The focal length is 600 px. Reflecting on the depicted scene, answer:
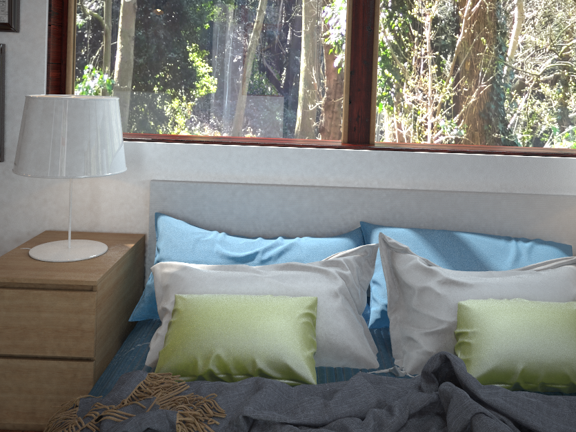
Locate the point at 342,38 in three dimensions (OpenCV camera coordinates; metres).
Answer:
(0.24, -0.78, 2.60)

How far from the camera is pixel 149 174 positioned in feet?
8.59

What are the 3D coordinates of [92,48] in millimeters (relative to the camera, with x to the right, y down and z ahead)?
(-886, -746, 2642)

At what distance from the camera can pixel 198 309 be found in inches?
76.8

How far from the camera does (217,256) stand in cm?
234

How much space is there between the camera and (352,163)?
2.58 m

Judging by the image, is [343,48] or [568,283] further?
[343,48]

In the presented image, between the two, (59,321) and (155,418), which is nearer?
(155,418)

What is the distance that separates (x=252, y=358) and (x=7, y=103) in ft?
5.20

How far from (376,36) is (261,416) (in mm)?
1716

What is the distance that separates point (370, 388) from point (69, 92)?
1.88 metres

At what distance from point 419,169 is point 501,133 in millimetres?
443

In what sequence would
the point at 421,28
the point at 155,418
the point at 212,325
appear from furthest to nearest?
1. the point at 421,28
2. the point at 212,325
3. the point at 155,418

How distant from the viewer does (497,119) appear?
2665 mm

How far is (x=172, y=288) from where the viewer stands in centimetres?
217

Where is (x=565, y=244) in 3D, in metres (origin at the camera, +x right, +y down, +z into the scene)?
(1.16, 0.12, 2.56)

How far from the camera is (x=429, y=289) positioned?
2.07m

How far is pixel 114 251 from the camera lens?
2.39m

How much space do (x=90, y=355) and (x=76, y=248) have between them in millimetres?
435

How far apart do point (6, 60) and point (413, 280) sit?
190 cm

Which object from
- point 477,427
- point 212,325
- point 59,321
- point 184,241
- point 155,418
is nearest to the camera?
point 477,427

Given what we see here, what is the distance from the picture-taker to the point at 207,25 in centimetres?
261
